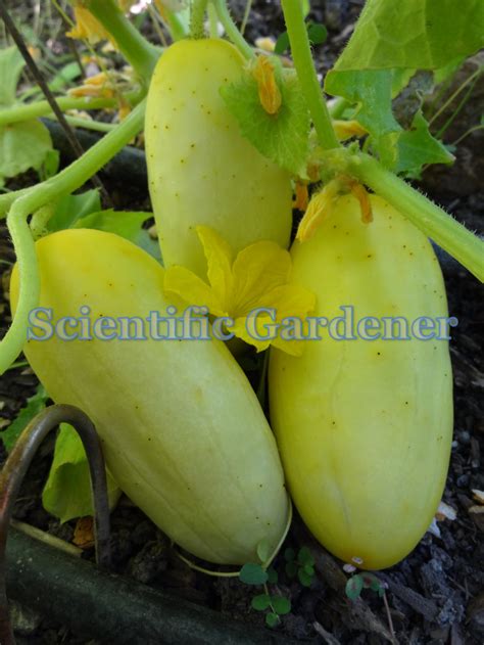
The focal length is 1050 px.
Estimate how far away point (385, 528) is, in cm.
41.5
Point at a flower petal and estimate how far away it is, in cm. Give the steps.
Position in the image: (218, 264)
Edges: (208, 226), (228, 310)
Apparent size = √((228 − 208)² + (310 − 226)²) = 86 px
Physical size ≈ 3.5 cm
Depth = focal length × physical size ÷ apparent size = 1050 × 3.5 ÷ 86 = 42.7 cm
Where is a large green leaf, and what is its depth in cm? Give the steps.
Position in the image: (71, 479)
Edges: (65, 423), (76, 516)
Apparent size = √((76 − 65)² + (516 − 423)²) = 94 px
Physical size ≈ 4.0 cm
Depth = focal length × physical size ÷ apparent size = 1050 × 4.0 ÷ 94 = 44.7 cm
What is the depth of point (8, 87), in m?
0.596
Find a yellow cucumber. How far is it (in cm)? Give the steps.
Position in the image: (367, 389)
Edges: (364, 567), (373, 199)
Apparent size = √((373 − 364)² + (567 − 199)²) = 368 px
Physical size ≈ 14.8 cm
Depth = focal length × physical size ÷ apparent size = 1050 × 14.8 ÷ 368 = 42.2 cm
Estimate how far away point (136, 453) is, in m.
0.411
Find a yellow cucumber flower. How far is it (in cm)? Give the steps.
Position in the image: (245, 289)
Edges: (171, 267), (303, 320)
Apparent size = √((303 − 171)² + (320 − 267)²) = 142 px
Physical size ≈ 6.0 cm
Depth = focal length × physical size ÷ apparent size = 1050 × 6.0 ÷ 142 = 44.4 cm
